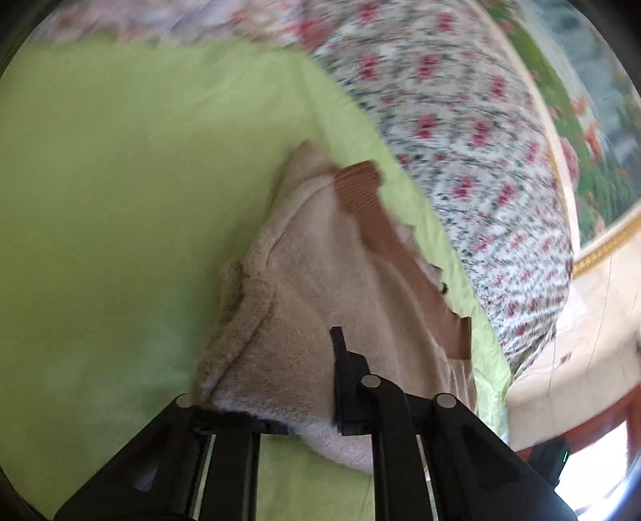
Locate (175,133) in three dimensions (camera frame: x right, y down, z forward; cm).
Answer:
(-9.3, -9.0, 12.5)

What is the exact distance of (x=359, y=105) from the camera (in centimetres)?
36.7

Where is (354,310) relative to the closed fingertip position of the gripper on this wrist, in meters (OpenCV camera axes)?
(0.026, -0.007, 0.035)

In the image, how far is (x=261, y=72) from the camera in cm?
21.6

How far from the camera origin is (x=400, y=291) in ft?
0.749

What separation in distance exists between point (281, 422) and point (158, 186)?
0.128 m

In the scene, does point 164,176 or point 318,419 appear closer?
point 318,419

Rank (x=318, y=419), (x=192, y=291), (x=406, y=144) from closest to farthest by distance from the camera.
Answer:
(x=318, y=419) < (x=192, y=291) < (x=406, y=144)

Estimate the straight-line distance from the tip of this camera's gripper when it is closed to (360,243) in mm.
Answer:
115

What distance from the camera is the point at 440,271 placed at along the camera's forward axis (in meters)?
0.360

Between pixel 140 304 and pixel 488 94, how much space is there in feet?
1.724

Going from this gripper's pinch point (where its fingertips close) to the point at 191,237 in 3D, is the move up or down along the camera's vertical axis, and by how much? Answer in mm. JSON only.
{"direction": "up", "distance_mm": 52}

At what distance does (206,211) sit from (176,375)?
0.089m

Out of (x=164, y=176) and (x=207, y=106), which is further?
(x=207, y=106)

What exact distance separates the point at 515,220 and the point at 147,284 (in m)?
0.569

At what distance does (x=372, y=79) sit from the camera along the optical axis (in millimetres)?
331

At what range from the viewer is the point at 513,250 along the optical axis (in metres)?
0.432

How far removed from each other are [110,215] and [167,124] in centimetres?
7.9

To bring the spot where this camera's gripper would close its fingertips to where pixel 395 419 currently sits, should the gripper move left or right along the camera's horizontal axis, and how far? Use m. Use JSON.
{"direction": "right", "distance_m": 0.023}

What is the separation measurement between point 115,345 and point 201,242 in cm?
6.9

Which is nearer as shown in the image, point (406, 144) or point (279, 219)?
point (279, 219)

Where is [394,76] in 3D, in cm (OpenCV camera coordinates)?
(13.5, -33.5, 31.5)

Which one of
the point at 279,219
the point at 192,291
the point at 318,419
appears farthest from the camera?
the point at 279,219

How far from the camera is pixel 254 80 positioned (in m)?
0.205

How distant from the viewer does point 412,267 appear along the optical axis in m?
0.281

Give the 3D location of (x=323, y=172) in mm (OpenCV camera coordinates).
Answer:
(6, -87, 209)

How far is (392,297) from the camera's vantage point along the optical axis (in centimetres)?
22.2
